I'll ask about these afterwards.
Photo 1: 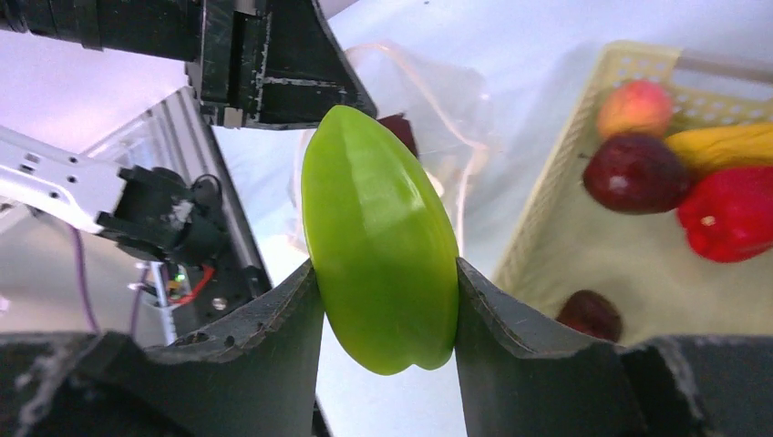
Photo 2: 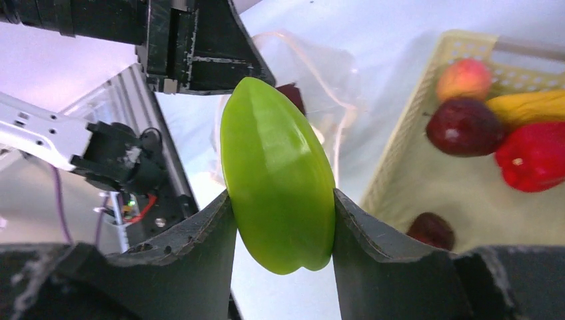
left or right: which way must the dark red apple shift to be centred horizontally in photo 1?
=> left
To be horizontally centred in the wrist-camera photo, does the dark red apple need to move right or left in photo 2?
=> left
